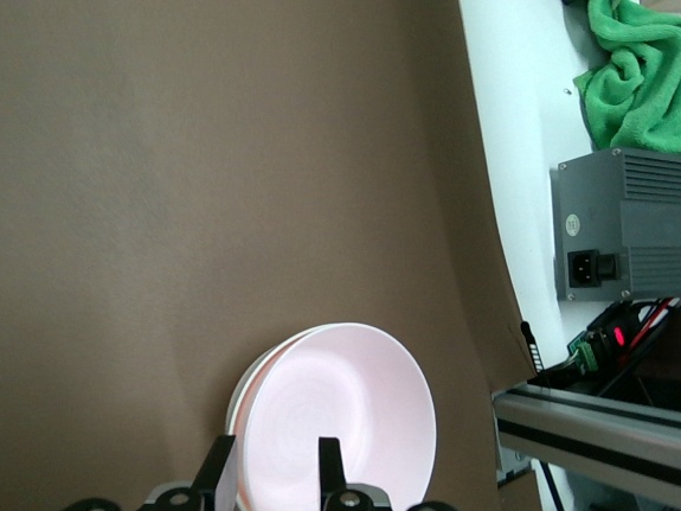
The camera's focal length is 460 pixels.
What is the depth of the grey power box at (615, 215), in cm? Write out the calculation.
True span ~ 11.7 cm
Edge pixels: (615, 148), (615, 301)
Span in the image = 301 - 148 = 153 px
Depth = focal length * true span / span in the image = 460 * 11.7 / 153 = 35.2 cm
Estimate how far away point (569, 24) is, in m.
0.41
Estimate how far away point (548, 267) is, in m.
0.39
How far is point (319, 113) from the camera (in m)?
0.28
